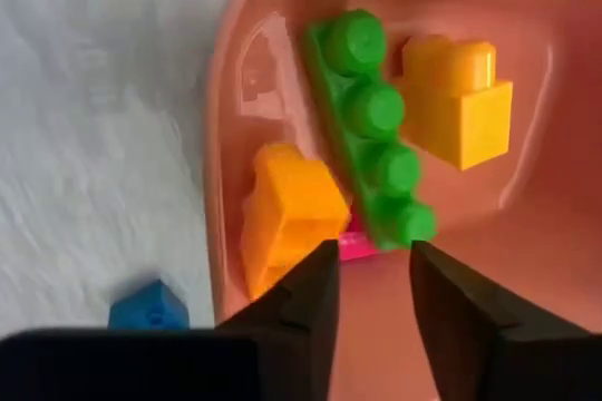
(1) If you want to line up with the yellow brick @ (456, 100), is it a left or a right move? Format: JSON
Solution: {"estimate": "right"}
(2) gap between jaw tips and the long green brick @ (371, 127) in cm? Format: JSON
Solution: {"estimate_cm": 8.1}
